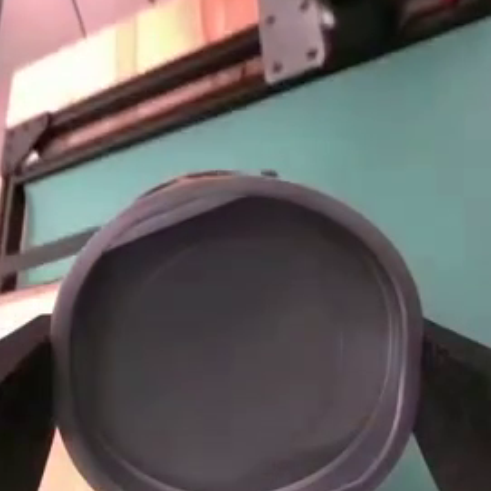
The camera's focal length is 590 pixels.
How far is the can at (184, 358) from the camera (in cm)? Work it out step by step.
True size ≈ 6.0 cm
Edge pixels: (55, 358), (421, 358)
Size in the image = 421 - 55 = 366 px
Distance from the camera = focal length * true size / size in the image = 590 * 6.0 / 366 = 9.7 cm
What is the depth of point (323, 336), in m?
0.100
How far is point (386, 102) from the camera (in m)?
0.435
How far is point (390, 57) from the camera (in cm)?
44.7
